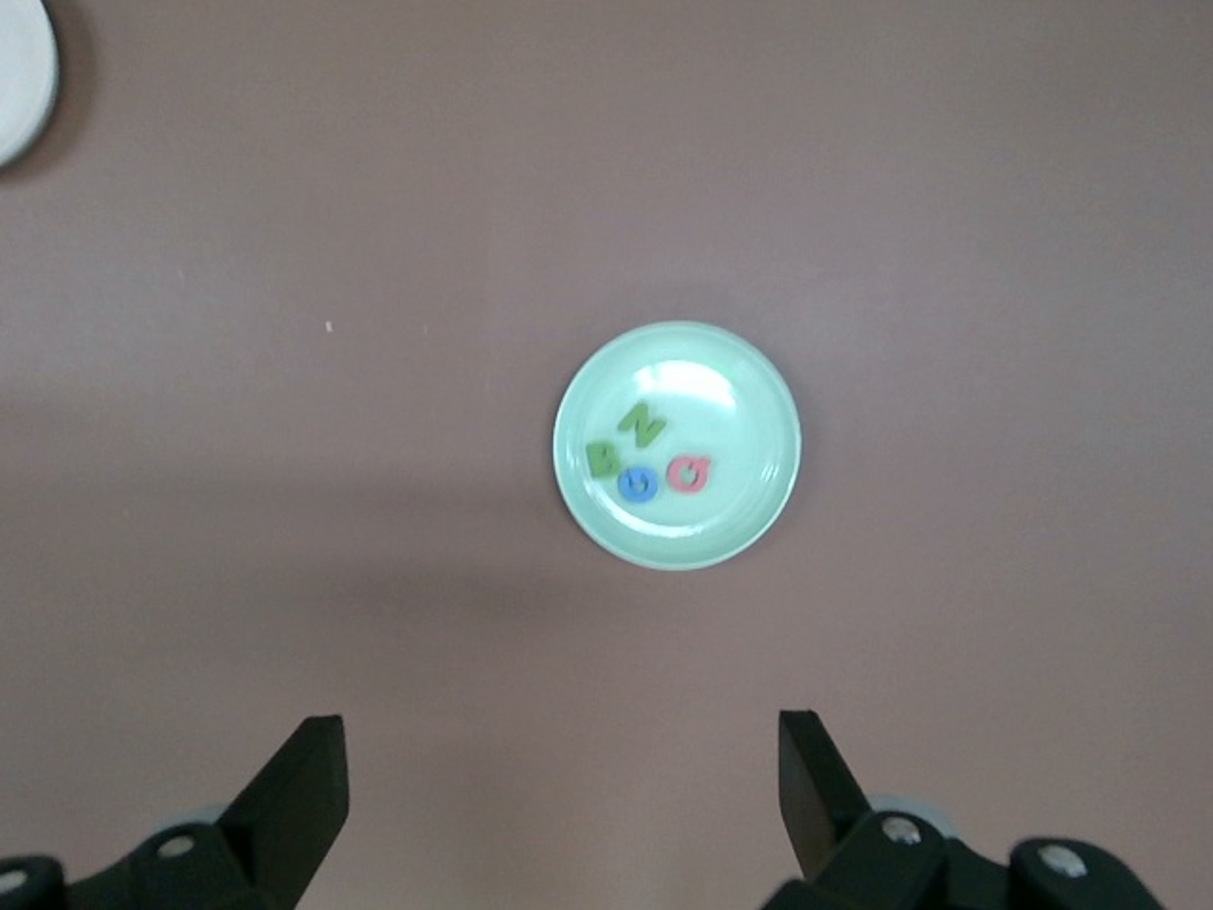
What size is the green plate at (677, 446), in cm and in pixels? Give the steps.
True span ≈ 20.2 cm
Edge pixels: (552, 446), (802, 446)
Span in pixels = 802 - 552 = 250 px
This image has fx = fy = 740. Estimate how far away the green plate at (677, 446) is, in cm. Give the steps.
Distance from the camera = focal length × true span / span in pixels = 740 × 20.2 / 250 = 59.8 cm
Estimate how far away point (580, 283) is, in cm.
60.3
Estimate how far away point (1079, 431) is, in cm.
59.8
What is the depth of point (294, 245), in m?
0.609
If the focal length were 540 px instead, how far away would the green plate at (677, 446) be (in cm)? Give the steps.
Distance from the camera = focal length × true span / span in pixels = 540 × 20.2 / 250 = 43.6 cm
